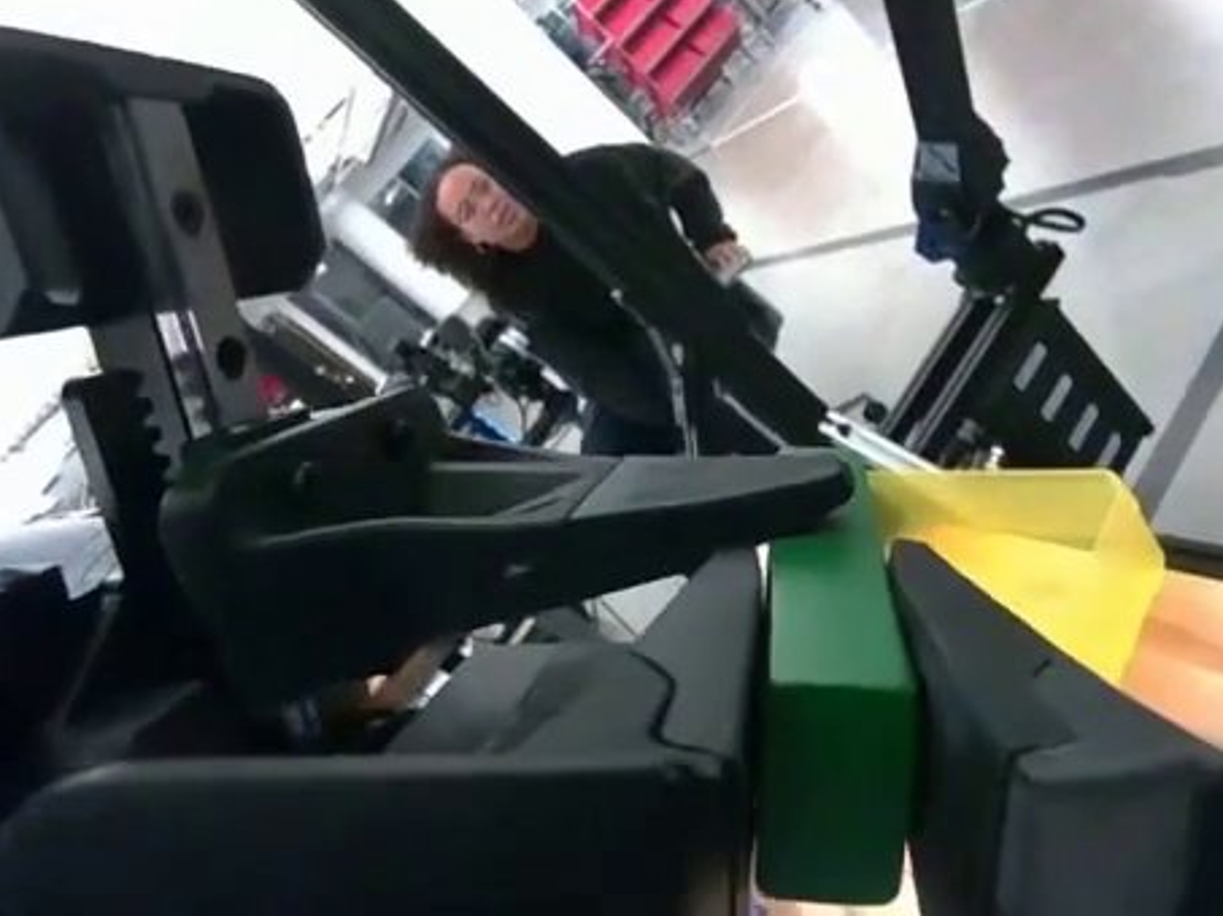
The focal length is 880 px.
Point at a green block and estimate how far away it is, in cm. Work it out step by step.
Location: (843, 684)
Edges: (766, 680), (917, 688)
Size in the image = √((917 − 766)² + (688 − 680)²) = 151 px
Actual size ≈ 1.3 cm
Depth = focal length × actual size ÷ size in the image = 880 × 1.3 ÷ 151 = 7.6 cm
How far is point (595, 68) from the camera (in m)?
5.316
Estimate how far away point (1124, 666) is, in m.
0.484
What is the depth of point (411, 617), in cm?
11.6
